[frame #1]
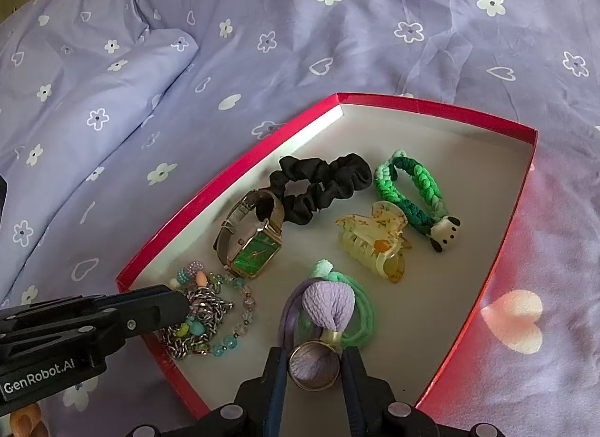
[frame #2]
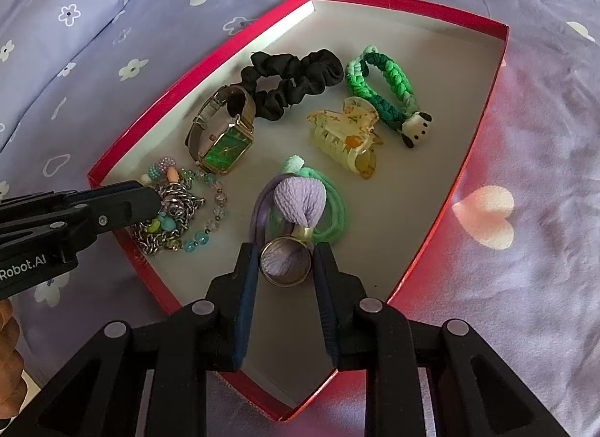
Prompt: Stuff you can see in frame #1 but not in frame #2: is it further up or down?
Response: up

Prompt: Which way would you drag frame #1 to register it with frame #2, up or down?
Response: up

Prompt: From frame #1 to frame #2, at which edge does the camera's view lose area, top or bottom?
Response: top

